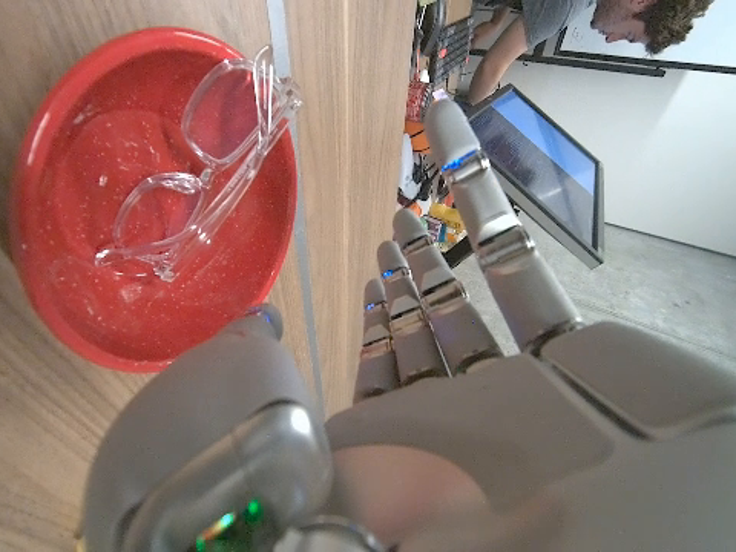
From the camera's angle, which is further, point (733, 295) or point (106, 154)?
point (733, 295)

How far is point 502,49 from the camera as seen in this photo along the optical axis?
1.21 m

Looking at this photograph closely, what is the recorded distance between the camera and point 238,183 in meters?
0.19

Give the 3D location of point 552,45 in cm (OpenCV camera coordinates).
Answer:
(82.5, -95.3, 164.5)

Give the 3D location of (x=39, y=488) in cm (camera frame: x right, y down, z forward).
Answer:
(-20.3, 12.0, 19.0)

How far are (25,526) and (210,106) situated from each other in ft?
0.86

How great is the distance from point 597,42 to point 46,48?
1995mm

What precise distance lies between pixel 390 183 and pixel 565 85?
1.82 metres

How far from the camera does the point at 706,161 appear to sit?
1.81 m

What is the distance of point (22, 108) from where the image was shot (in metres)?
0.14

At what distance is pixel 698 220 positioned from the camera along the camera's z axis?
1941 millimetres

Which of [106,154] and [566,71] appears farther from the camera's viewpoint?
[566,71]

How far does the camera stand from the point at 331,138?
366 mm

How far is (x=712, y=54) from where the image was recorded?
4.704ft

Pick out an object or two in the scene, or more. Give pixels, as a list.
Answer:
- bowl (60, 292)
- glasses (226, 123)

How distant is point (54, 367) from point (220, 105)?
0.17 m

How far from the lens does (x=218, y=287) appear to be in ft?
0.79

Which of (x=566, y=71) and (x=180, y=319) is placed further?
(x=566, y=71)
